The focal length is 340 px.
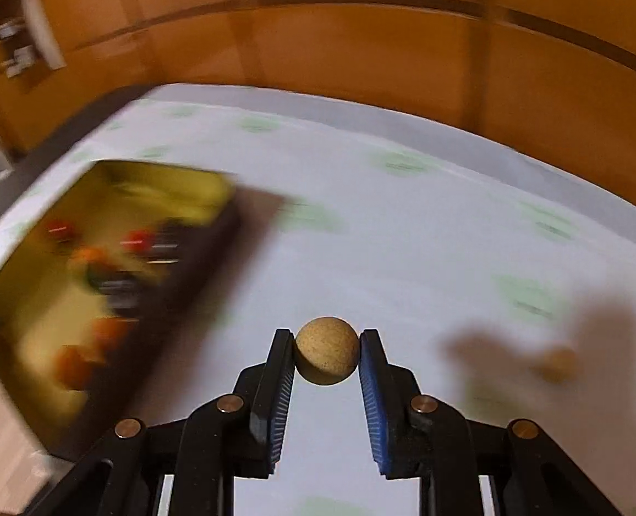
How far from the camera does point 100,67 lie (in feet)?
2.828

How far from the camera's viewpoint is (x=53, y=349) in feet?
0.849

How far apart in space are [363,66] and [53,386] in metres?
0.526

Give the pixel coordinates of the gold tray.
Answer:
(218,187)

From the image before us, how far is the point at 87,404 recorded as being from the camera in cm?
16.7

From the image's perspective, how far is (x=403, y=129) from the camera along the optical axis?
382mm

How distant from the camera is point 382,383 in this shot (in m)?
0.088

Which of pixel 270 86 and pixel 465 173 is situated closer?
pixel 465 173

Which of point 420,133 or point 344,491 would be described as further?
point 420,133

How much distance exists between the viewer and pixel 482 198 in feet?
0.984

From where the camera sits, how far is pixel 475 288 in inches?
9.73

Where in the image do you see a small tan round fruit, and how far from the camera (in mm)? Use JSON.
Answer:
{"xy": [327, 357], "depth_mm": 107}

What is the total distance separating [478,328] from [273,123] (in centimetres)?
36.0

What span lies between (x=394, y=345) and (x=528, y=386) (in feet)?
0.349

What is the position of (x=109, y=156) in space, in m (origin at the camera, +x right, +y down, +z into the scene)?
(-0.358, -0.170, 0.481)

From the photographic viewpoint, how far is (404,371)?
0.094 meters

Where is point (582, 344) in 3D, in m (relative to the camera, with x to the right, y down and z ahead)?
(0.208, 0.070, 0.201)

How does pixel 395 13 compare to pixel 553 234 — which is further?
pixel 395 13

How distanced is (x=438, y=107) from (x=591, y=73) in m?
0.205

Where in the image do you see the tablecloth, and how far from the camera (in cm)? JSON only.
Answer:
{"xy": [443, 250], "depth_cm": 27.2}
